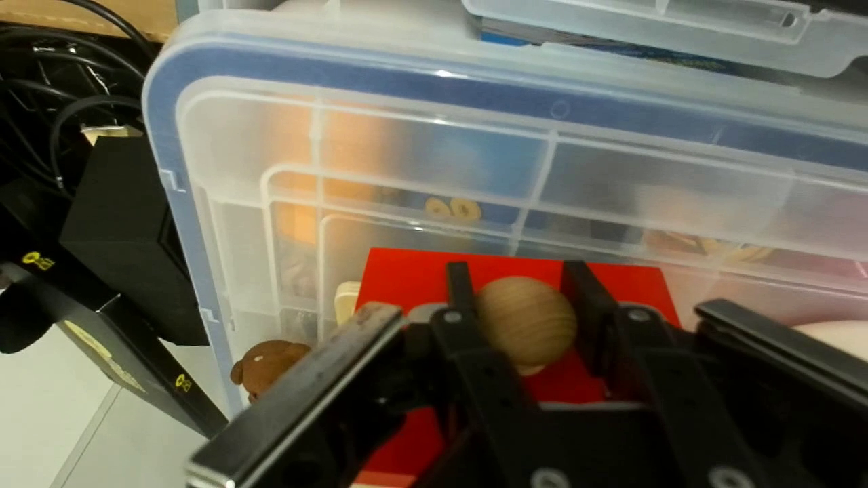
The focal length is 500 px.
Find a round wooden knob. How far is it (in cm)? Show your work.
Location: (525, 310)
Edges: (491, 282), (562, 355)
Size in pixels = √((562 - 491)² + (355 - 282)²) = 102 px
Physical size ≈ 3.1 cm
Depth = focal length · physical size / size in pixels = 500 · 3.1 / 102 = 15.2 cm
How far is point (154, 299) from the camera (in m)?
0.367
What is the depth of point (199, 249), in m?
0.232
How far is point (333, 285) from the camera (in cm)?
23.8
